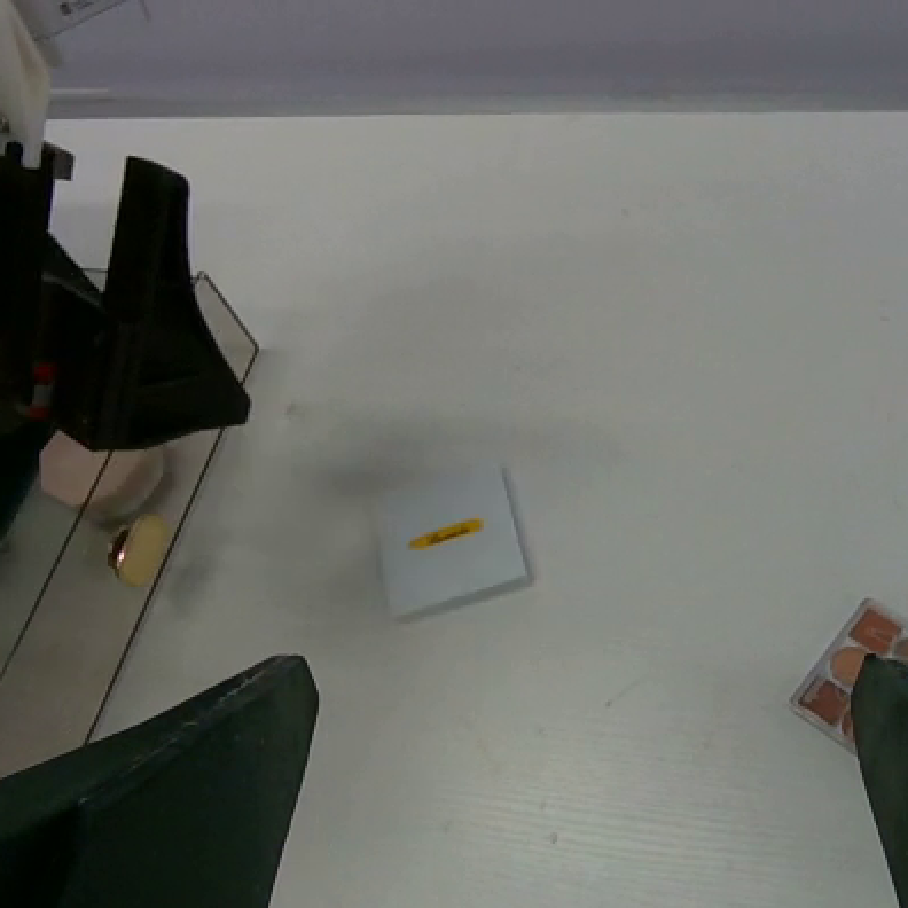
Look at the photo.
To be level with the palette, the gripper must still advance 0.169 metres.
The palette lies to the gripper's right.
